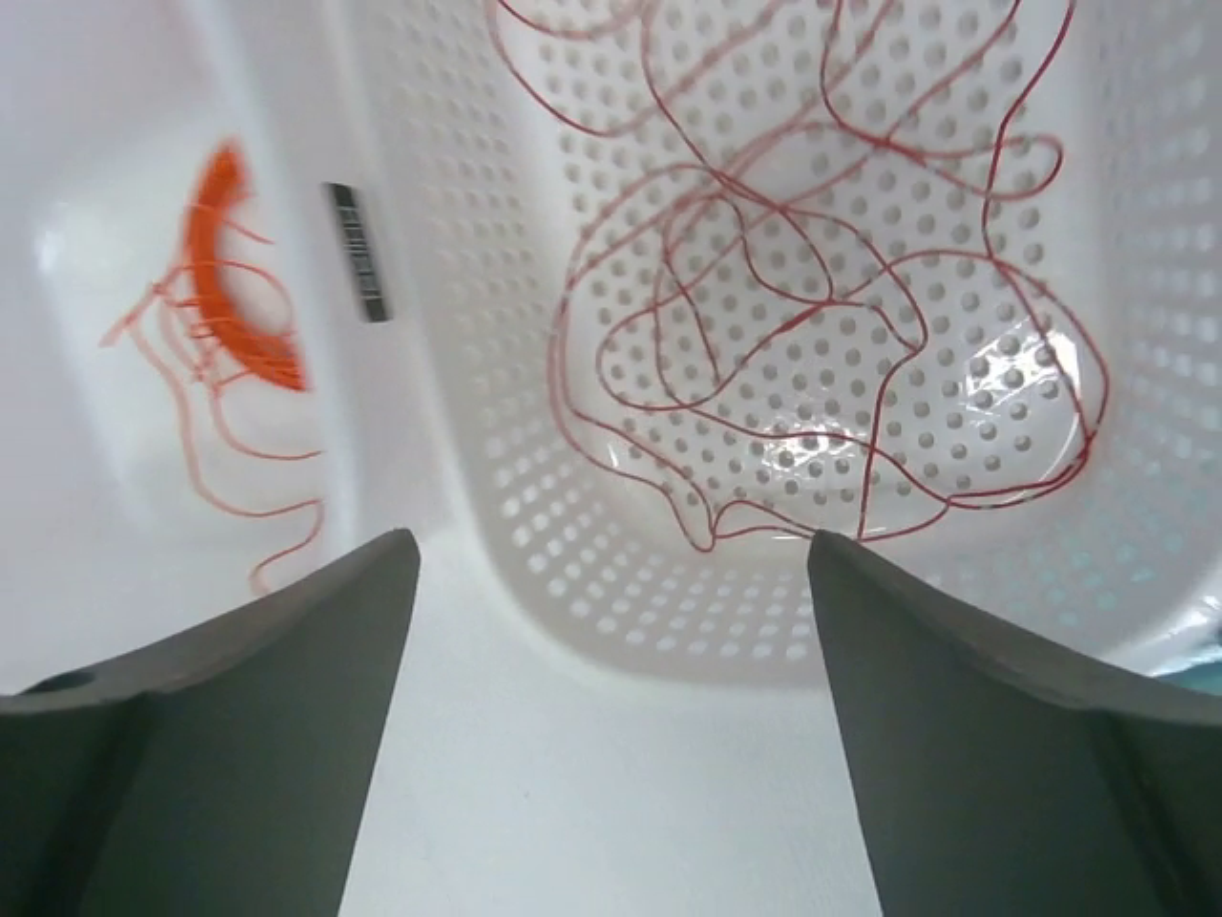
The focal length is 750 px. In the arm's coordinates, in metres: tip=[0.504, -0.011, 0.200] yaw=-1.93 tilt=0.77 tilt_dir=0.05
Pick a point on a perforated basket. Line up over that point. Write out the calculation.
Perforated basket: pixel (1062, 314)
Spot straight below the gripper: (762, 438)
Gap right in the image ~ 0.102 m
Gap up in the image ~ 0.049 m
Image right, in the arm's axes = (cos(yaw), sin(yaw)) = (cos(-1.93), sin(-1.93)) = (-0.352, -0.936)
Image up, in the arm's axes = (-sin(yaw), cos(yaw)) = (0.936, -0.352)
Move = gap right * image right + gap up * image up = 0.102 * (-0.352, -0.936) + 0.049 * (0.936, -0.352) = (0.010, -0.113) m
New position = tip + move = (0.504, -0.011) + (0.010, -0.113) = (0.514, -0.124) m
Length of the move = sqrt(0.010**2 + (-0.113)**2) = 0.113 m
Lined up before moving (within 0.02 m)? 0.113 >= 0.02, so no
